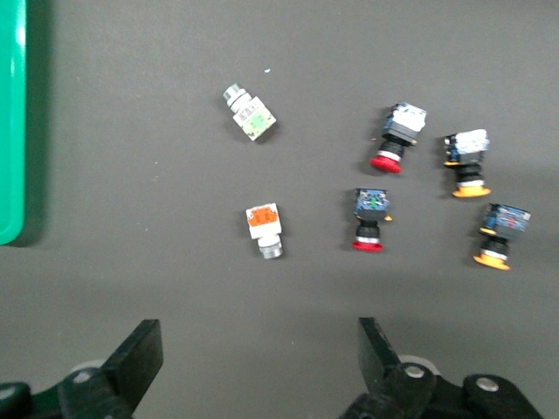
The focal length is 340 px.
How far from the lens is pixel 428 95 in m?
0.408

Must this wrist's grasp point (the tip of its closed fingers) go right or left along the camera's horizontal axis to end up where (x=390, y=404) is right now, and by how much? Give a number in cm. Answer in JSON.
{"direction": "right", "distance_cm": 3.7}

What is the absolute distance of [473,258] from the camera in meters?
0.441

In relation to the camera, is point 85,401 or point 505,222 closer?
point 85,401

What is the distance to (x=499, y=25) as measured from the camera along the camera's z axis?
395 millimetres

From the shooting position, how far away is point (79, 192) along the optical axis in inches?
16.62

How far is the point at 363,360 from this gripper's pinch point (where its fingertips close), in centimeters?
5.0

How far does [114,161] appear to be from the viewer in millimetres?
417

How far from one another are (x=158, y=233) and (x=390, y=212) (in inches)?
11.73

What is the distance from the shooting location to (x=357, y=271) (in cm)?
44.3

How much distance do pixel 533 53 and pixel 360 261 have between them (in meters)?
0.324

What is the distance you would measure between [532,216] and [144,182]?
1.630 feet

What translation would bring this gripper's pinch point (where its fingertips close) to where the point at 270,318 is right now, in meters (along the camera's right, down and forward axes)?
(-0.005, 0.078, 0.289)

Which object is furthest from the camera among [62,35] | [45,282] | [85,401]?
[45,282]

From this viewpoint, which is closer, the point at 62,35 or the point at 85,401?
the point at 85,401

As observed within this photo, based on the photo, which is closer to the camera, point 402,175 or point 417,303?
point 402,175

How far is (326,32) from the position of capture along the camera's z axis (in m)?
0.396

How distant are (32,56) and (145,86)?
134mm

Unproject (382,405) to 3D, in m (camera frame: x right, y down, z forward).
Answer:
(0.025, 0.048, 0.083)

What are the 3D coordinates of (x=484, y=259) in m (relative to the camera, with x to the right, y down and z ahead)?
(0.255, 0.059, 0.423)

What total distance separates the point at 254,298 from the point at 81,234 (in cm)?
23.8

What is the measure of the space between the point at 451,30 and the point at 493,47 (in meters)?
0.055

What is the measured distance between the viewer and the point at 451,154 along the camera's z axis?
0.404 meters

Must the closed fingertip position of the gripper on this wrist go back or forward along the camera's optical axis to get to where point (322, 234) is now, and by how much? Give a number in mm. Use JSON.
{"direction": "forward", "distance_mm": 271}

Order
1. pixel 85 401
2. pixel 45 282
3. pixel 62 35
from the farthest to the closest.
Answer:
pixel 45 282, pixel 62 35, pixel 85 401

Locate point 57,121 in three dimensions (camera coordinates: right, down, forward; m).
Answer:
(-0.273, -0.111, 0.408)

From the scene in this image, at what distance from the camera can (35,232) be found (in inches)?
16.92
